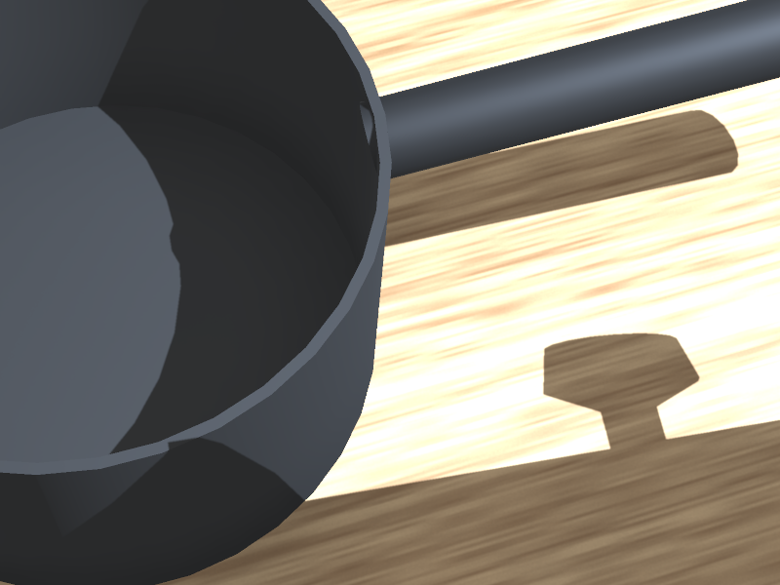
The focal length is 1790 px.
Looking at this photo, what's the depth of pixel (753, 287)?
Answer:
55.3 centimetres.
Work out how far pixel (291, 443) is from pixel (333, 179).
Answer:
10.3 centimetres.
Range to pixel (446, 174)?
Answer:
57.0 centimetres.
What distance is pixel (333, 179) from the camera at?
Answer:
54.0 centimetres.
